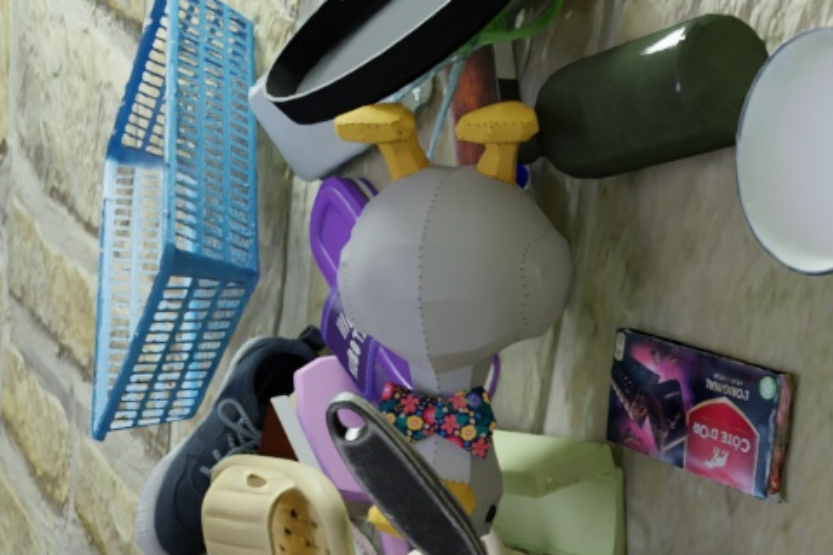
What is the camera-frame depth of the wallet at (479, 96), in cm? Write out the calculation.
Edges: (495, 48), (513, 178)
Physical span across the line of sight ≈ 9.2 cm
Span in pixels = √((513 - 495)² + (178 - 48)²) = 131 px
Focal length ≈ 1590 px
Distance = focal length × physical span / span in pixels = 1590 × 9.2 / 131 = 111.7 cm
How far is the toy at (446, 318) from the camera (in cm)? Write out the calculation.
Edges: (476, 110), (482, 533)
Physical span across the line of sight ≈ 25.9 cm
Span in pixels = √((482 - 476)² + (533 - 110)²) = 423 px
Distance = focal length × physical span / span in pixels = 1590 × 25.9 / 423 = 97.4 cm
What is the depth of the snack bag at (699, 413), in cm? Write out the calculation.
Edges: (608, 387), (789, 440)
Physical span across the line of sight ≈ 11.2 cm
Span in pixels = √((789 - 608)² + (440 - 387)²) = 189 px
Distance = focal length × physical span / span in pixels = 1590 × 11.2 / 189 = 94.2 cm
